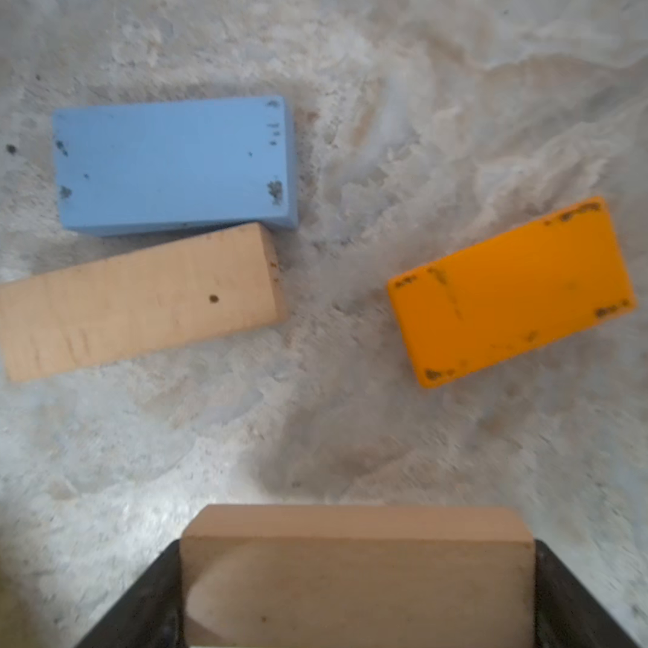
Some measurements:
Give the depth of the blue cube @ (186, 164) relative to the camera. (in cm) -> It's 10.4 centimetres away.
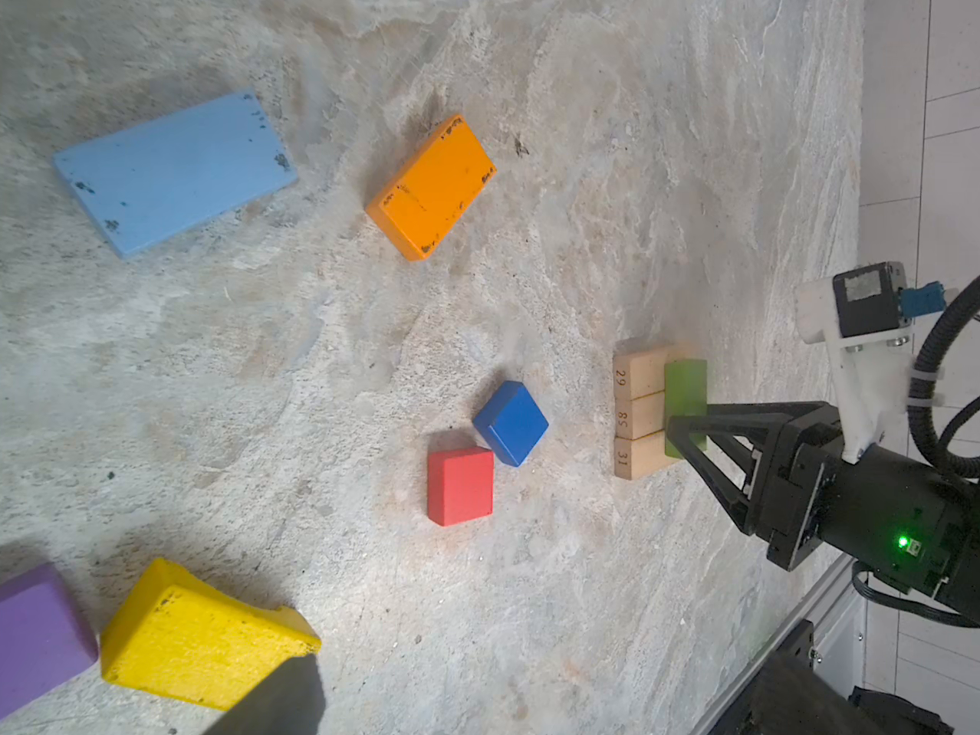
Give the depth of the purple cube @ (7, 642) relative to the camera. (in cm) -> It's 14.4 centimetres away.
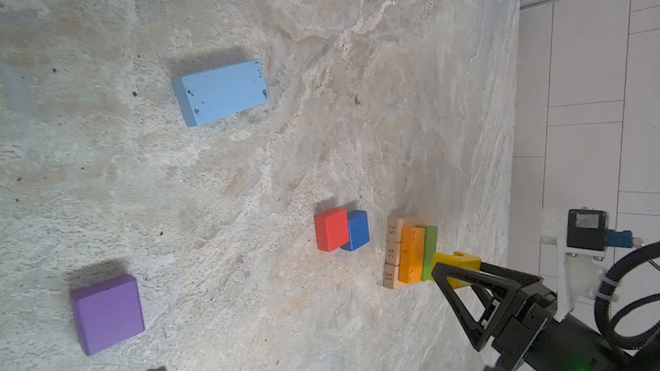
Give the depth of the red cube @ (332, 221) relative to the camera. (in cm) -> It's 30.9 centimetres away.
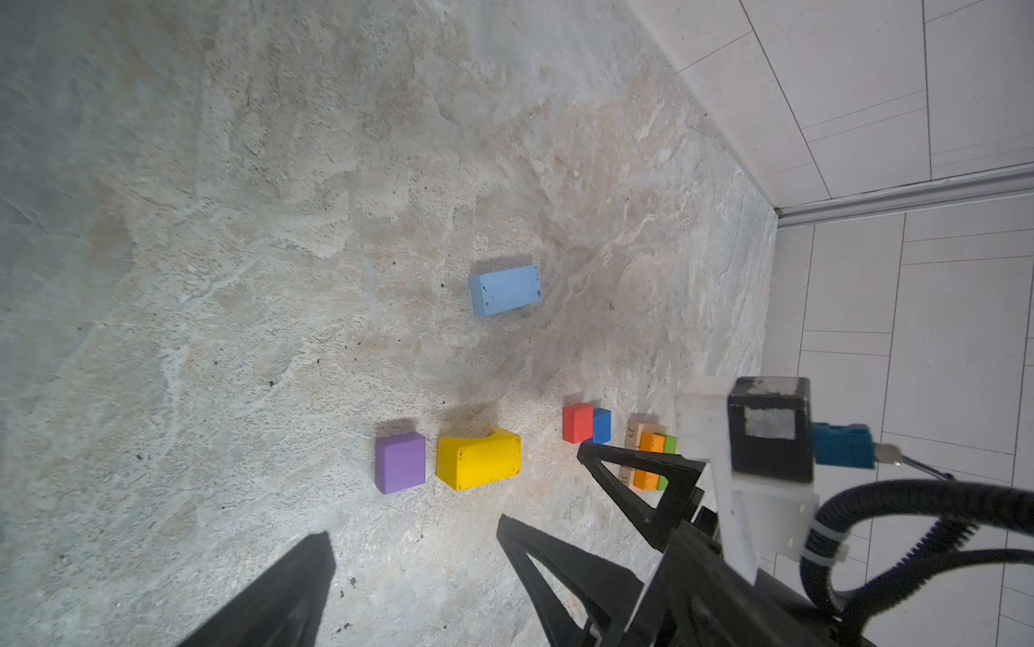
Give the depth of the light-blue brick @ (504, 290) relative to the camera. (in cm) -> It's 27.5 centimetres away.
